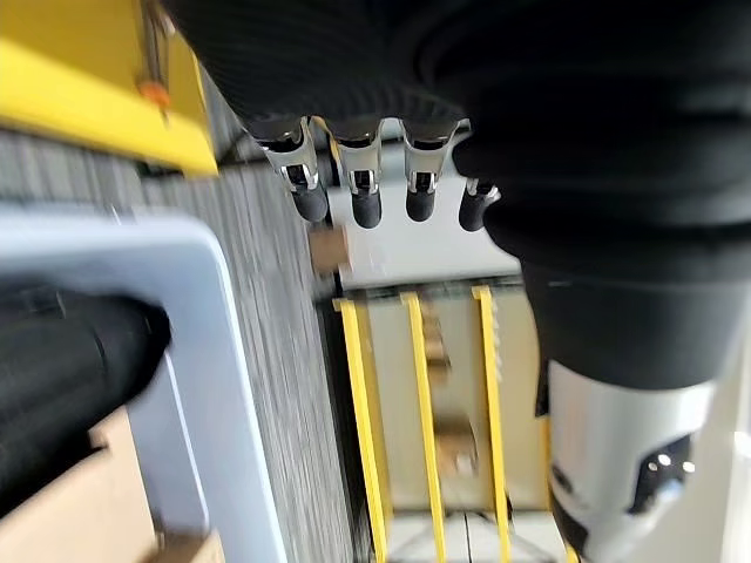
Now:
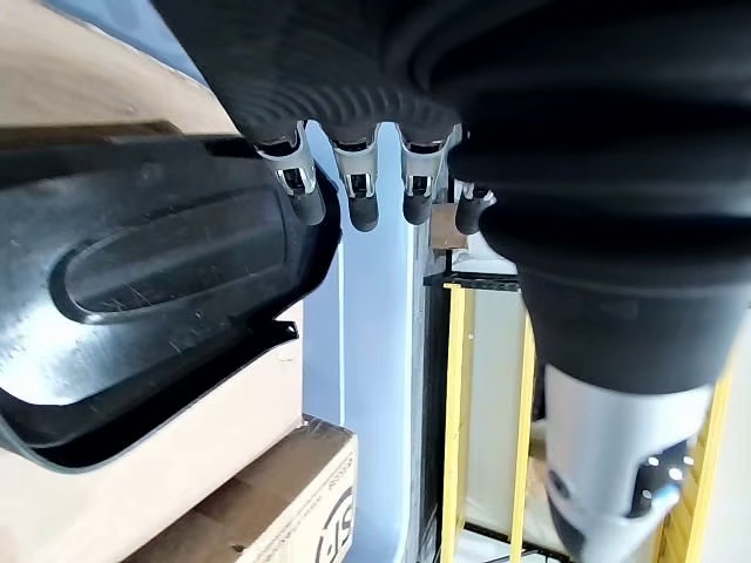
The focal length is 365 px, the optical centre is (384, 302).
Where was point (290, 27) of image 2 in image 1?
on the gripper
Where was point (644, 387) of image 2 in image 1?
on the gripper
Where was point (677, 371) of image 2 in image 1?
on the gripper
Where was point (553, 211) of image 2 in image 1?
on the gripper
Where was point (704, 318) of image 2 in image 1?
on the gripper
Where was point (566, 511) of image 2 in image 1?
on the gripper
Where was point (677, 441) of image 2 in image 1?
on the gripper
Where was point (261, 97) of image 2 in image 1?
on the gripper
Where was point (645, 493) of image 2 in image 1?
on the gripper
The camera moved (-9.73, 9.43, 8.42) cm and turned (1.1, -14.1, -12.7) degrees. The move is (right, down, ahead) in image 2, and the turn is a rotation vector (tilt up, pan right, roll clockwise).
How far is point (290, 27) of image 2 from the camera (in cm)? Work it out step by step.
Match in image 1: it moves with the camera, so can't triangulate
Depth by eye ≈ 6.3 cm
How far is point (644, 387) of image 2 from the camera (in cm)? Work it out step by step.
Match in image 1: it moves with the camera, so can't triangulate
Depth by eye ≈ 6.0 cm
